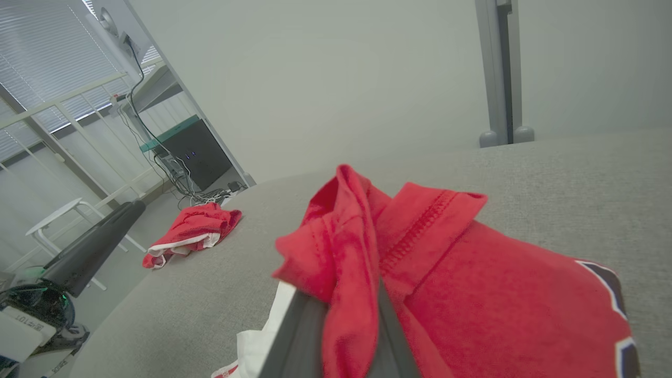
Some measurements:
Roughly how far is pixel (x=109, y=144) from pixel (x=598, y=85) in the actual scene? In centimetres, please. Estimated: 344.8 centimetres.
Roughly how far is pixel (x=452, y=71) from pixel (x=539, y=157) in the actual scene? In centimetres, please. Estimated: 38.0 centimetres.
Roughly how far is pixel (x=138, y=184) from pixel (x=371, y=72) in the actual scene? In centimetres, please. Estimated: 298.3 centimetres.
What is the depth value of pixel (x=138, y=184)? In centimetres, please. Roughly 269.9 centimetres.
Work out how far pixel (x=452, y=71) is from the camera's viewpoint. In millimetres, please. Somewhere near 568 millimetres.
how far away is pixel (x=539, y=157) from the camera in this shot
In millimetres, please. Somewhere near 285 millimetres.
